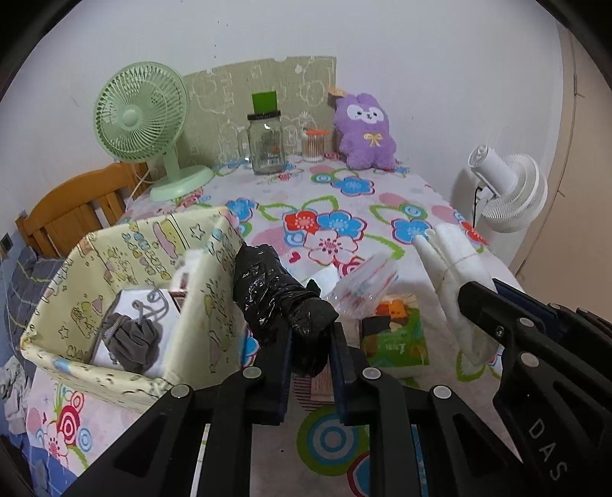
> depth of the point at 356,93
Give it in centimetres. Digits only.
49.0
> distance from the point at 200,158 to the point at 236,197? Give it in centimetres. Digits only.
29.0
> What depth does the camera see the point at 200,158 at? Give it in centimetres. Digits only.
56.5
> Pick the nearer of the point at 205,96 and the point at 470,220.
point at 205,96
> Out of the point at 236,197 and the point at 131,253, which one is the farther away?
point at 236,197
